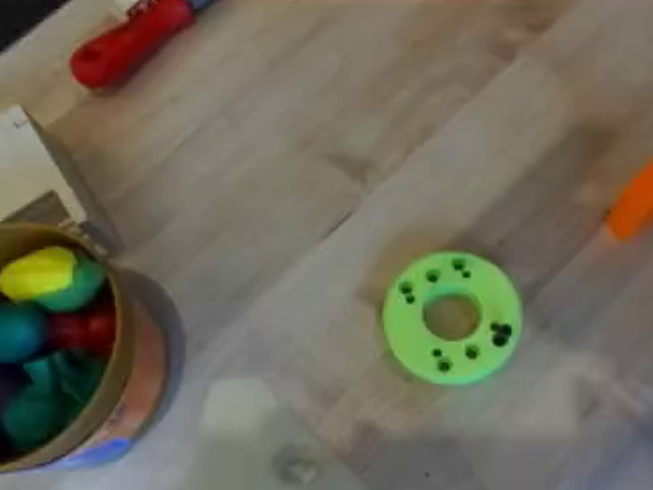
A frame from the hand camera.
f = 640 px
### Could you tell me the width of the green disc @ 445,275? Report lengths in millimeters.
92 mm.

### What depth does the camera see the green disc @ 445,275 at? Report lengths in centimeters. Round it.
44 cm.

